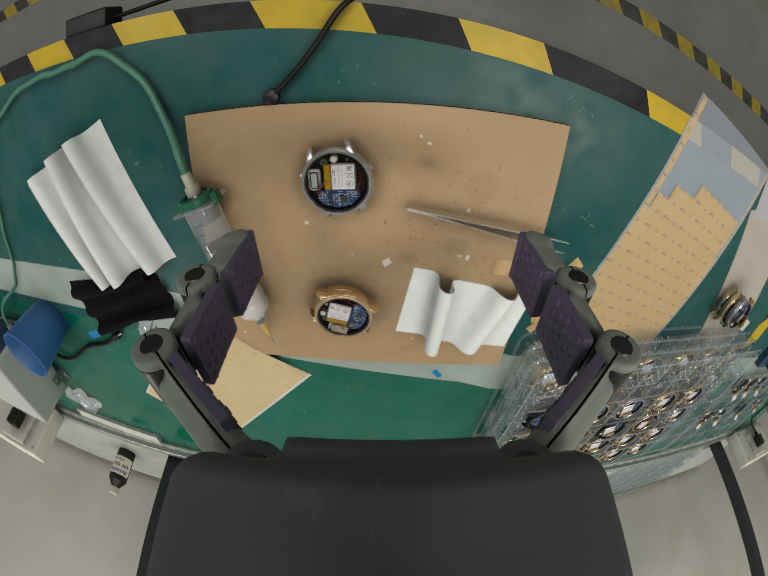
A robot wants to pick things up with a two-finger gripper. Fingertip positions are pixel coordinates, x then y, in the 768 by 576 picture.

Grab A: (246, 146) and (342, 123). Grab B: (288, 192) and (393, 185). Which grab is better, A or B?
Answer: B

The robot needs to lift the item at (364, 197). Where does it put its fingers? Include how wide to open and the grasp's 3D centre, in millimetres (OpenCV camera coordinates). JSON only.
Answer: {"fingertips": [[285, 163], [387, 194]], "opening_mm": 67, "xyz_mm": [-29, -68, 207]}

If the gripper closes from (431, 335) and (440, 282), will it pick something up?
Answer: No

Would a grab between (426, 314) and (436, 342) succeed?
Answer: No

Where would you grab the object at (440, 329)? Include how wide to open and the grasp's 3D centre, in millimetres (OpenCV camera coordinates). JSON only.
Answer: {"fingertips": [[415, 308], [456, 311]], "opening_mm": 34, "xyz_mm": [42, 18, 277]}

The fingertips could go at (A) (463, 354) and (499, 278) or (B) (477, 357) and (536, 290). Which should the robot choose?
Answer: A

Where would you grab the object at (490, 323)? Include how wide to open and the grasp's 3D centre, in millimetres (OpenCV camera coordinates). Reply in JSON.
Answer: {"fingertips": [[456, 352], [507, 280]], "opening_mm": 89, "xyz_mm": [80, 27, 283]}

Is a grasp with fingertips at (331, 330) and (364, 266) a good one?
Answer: Yes

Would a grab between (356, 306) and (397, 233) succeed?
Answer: No

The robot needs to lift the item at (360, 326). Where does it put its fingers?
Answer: [[299, 294], [391, 307]]

